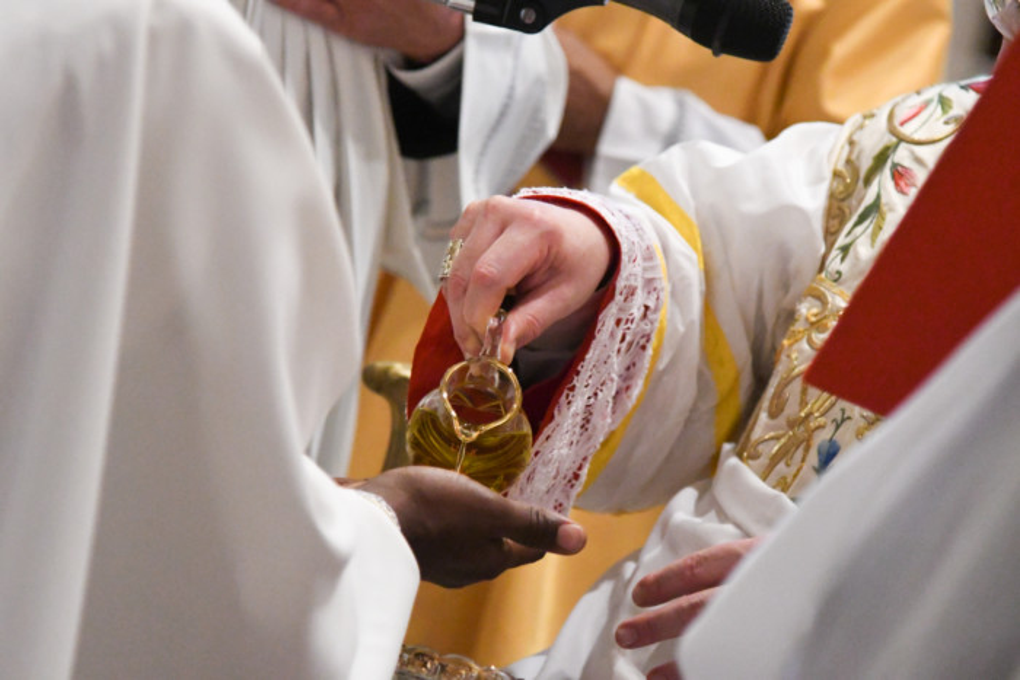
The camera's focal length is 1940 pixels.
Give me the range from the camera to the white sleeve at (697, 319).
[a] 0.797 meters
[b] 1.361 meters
b
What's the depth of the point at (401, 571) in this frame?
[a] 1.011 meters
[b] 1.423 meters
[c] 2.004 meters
a
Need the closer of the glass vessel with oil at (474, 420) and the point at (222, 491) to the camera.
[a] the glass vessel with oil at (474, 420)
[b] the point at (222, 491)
b
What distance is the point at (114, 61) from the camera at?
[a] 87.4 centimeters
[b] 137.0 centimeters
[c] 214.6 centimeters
a
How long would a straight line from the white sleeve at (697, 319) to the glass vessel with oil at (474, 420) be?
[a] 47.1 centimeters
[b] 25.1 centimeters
b
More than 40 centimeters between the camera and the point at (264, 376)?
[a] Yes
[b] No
a
